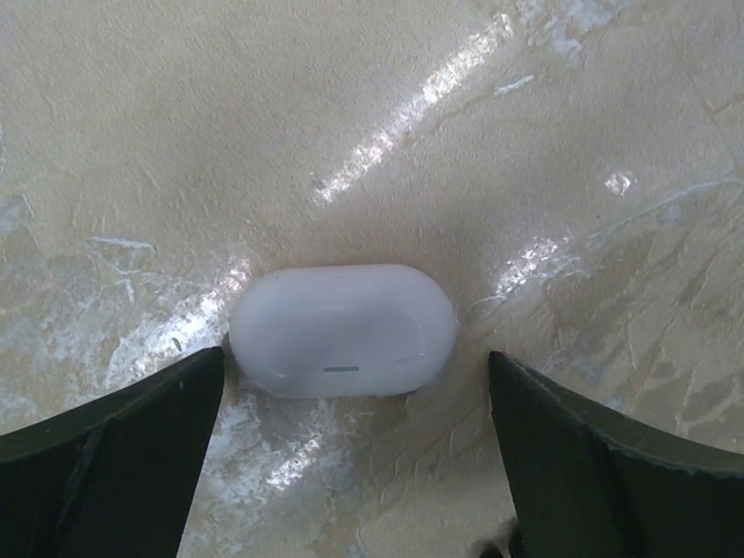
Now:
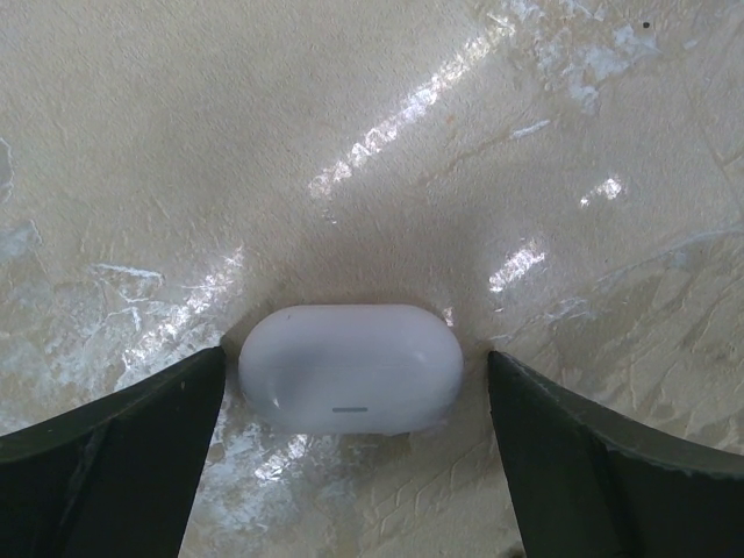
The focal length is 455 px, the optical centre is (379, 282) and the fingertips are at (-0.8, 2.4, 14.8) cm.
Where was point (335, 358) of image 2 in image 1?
[325, 318]
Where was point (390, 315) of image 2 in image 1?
[379, 273]
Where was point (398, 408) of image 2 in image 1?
[390, 366]
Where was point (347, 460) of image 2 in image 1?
[343, 429]
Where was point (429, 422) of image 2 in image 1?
[424, 381]
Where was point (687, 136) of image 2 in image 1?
[675, 86]
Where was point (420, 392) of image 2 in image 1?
[412, 349]
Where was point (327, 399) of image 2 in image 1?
[318, 359]
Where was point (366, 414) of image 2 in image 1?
[358, 373]
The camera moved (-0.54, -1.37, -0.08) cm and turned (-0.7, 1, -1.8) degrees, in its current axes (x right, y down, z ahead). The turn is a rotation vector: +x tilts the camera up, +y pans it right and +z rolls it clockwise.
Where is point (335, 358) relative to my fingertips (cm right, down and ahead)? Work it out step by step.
In image 1: (325, 318)
Lens distortion: small
Corrected for the turn = (325, 318) rotated by (0.7, -1, 1.8) degrees = (316, 311)
Shift in y = 311 - 358 = -47 px
Pixels from centre = 311 - 282 = 29 px
Depth = (focal length × move down - pixels from centre × move ahead) / shift = (455 × (-1.37) - 29 × (-0.08)) / (-47) = (-623.35 - (-2.32)) / (-47) = -621.03 / (-47) = 13.2 cm
Right of the camera = (x - centre x) × depth / focal length = (335 - 379) × 13.2 / 455 = -1.3 cm
Down from the camera = (y - centre y) × depth / focal length = (358 - 282) × 13.2 / 455 = 2.2 cm
Offset = (right, down, depth) - fingertips = (-1.3, 2.2, 13.2) - (-0.8, 2.4, 14.8) = (-0.5, -0.2, -1.6) cm
Between the fingers? maybe
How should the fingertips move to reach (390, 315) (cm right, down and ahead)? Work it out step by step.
In image 1: (379, 273)
Lens distortion: small
Corrected for the turn = (379, 273) rotated by (0.7, -1, 1.8) degrees = (371, 267)
Shift in y = 267 - 315 = -48 px
Pixels from centre = 267 - 282 = -15 px
Depth = (focal length × move down - pixels from centre × move ahead) / shift = (455 × (-1.37) - (-15) × (-0.08)) / (-48) = (-623.35 - 1.2) / (-48) = -624.55 / (-48) = 13.0 cm
Right of the camera = (x - centre x) × depth / focal length = (390 - 379) × 13.0 / 455 = 0.3 cm
Down from the camera = (y - centre y) × depth / focal length = (315 - 282) × 13.0 / 455 = 0.9 cm
Offset = (right, down, depth) - fingertips = (0.3, 0.9, 13.0) - (-0.8, 2.4, 14.8) = (1.1, -1.5, -1.8) cm
Between the fingers? no
